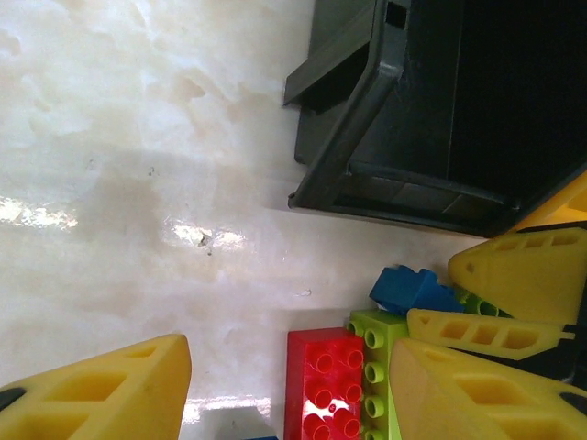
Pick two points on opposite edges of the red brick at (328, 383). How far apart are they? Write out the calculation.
Physical size: about 3.6 cm
Edges: (286, 382), (361, 385)
Size in pixels = sqrt((361 - 286)^2 + (385 - 382)^2) = 75 px
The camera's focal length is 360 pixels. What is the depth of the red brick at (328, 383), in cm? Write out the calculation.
Distance from the camera = focal length * physical size / size in pixels = 360 * 3.6 / 75 = 17.3 cm
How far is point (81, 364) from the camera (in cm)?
7.3
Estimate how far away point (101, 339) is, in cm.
14.5
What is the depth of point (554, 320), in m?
0.164
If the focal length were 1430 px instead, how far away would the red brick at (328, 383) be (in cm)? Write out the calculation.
Distance from the camera = focal length * physical size / size in pixels = 1430 * 3.6 / 75 = 68.6 cm
